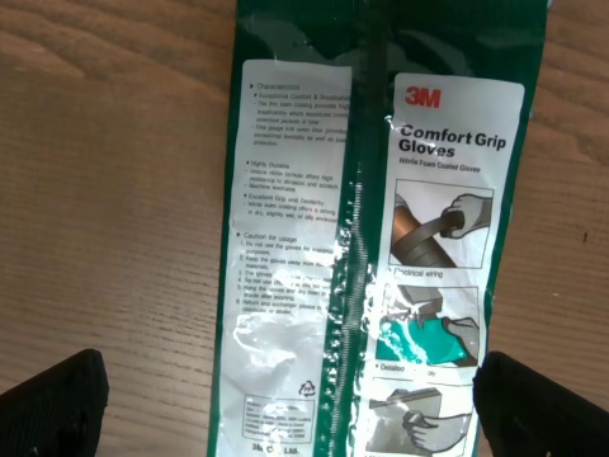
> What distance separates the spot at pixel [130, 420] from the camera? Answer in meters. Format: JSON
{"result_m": 0.212}
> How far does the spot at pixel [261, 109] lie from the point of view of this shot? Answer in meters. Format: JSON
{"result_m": 0.187}
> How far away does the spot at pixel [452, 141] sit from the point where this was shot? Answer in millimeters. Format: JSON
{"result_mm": 187}
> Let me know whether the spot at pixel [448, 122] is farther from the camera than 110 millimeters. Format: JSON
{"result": true}
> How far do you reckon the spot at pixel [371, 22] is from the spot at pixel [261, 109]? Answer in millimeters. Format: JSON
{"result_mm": 61}
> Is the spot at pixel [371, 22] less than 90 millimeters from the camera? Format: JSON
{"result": false}
